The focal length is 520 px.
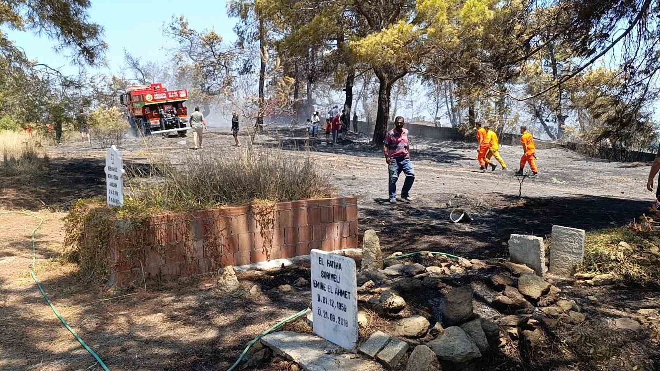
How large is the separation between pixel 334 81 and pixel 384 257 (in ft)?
59.1

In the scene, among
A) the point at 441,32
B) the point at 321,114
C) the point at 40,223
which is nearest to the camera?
the point at 40,223

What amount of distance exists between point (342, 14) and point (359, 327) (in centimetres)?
1823

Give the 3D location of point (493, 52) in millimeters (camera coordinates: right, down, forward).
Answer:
(2605, -2107, 8281)

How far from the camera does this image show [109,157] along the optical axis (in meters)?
5.20

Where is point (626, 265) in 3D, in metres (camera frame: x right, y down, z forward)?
(2.65, 0.71, 4.65)

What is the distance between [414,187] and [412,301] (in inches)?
272

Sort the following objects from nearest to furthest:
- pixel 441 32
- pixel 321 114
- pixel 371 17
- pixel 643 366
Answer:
pixel 643 366 → pixel 441 32 → pixel 371 17 → pixel 321 114

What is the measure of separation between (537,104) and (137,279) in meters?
29.9

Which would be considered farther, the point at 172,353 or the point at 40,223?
the point at 40,223

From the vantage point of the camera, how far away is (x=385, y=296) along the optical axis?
371 centimetres

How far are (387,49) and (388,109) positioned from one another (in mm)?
5725

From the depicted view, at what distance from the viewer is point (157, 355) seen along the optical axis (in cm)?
350

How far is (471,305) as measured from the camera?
354 centimetres

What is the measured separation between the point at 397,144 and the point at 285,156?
320cm

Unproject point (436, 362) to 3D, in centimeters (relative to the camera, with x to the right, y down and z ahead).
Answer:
(59, 99, 291)

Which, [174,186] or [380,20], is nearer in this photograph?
[174,186]

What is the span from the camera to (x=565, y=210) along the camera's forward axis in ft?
28.2

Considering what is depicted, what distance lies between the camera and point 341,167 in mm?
13883

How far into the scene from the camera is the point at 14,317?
4.09m

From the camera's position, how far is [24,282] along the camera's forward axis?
4895mm

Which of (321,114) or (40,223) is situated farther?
(321,114)

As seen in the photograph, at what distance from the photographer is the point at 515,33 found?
8953mm
